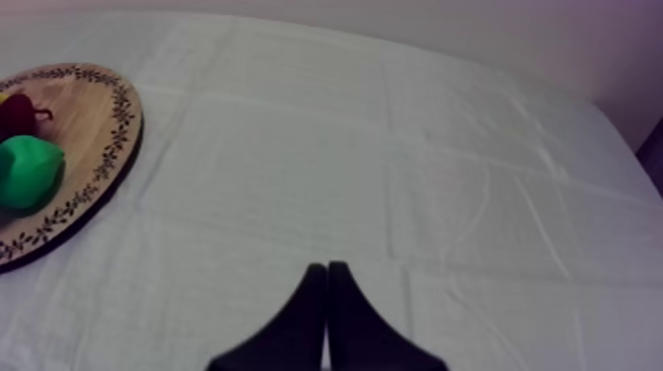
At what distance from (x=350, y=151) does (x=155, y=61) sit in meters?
0.278

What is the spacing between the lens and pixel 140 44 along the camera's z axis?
0.451 metres

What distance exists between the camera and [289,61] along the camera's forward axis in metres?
0.495

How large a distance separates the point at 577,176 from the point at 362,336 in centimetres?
53.7

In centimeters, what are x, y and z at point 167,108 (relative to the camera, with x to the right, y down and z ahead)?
(-18.9, -8.5, 37.7)

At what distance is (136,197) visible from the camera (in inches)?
11.53

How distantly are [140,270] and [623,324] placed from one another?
0.488m

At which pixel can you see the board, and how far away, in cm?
(88, 128), 31.9 cm

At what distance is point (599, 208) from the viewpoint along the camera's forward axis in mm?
452

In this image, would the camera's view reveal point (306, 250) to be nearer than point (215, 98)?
Yes

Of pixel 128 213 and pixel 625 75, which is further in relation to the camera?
pixel 625 75

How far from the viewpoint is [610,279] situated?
0.371 m

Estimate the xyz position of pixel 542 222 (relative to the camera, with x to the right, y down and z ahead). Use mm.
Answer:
(231, 41, 401)

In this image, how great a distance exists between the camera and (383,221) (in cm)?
34.6

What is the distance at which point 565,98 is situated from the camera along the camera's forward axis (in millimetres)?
654

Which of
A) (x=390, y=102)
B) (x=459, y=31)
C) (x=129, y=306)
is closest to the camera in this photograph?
(x=129, y=306)

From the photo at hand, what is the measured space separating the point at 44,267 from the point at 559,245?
19.82 inches

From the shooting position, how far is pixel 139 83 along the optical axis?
0.393 metres
